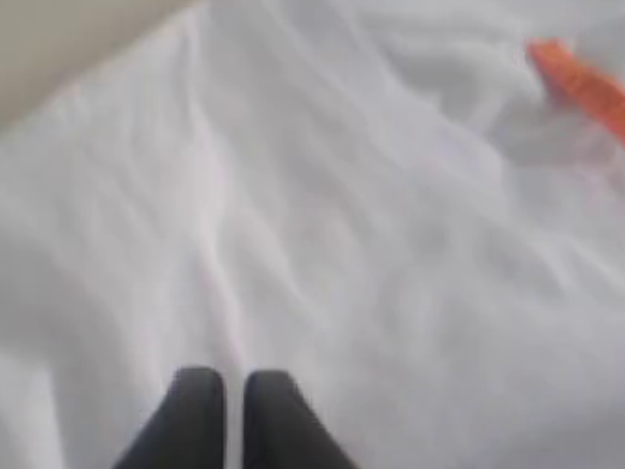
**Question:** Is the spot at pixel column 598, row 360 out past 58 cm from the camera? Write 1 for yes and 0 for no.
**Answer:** 0

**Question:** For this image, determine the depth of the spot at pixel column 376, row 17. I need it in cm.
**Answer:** 26.9 cm

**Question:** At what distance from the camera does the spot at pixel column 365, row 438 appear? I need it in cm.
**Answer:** 21.0 cm

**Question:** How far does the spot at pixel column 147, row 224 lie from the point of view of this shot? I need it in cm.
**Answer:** 21.9 cm

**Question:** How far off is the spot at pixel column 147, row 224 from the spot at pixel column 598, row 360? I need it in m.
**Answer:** 0.117 m

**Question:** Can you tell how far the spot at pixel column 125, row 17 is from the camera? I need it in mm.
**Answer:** 246 mm

